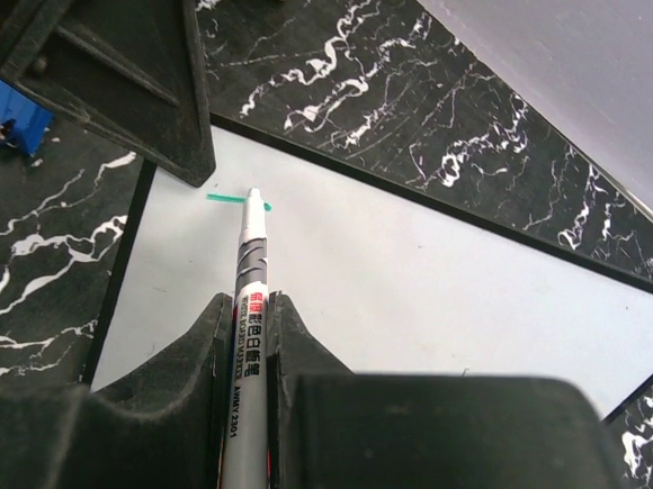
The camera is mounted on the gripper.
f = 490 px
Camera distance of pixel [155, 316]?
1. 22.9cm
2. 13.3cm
1
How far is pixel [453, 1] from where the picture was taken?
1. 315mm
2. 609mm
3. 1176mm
2
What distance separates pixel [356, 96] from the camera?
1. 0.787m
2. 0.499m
2
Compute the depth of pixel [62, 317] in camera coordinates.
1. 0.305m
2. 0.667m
1
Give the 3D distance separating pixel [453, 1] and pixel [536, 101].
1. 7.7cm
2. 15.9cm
2
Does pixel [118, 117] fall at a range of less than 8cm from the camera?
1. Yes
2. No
2
